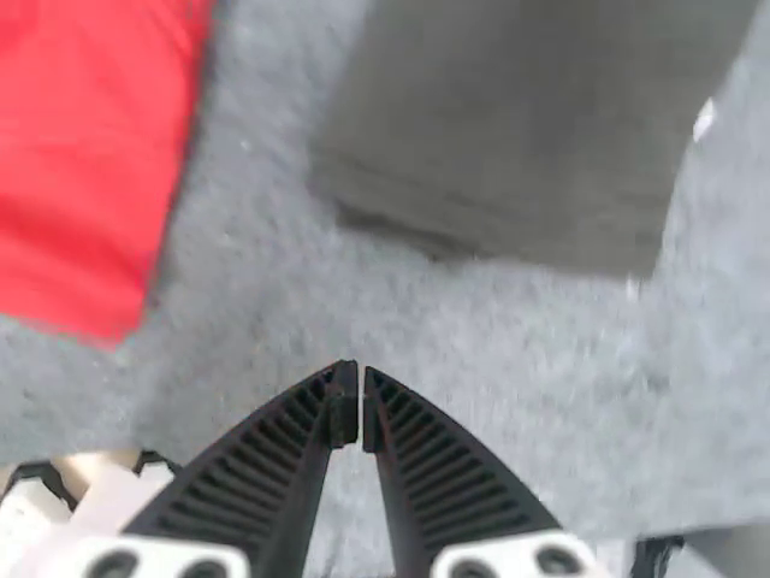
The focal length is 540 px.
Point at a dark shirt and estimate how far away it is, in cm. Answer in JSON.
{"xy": [529, 121], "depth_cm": 23.0}
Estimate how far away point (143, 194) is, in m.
0.23
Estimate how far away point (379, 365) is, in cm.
26.9
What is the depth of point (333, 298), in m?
0.26
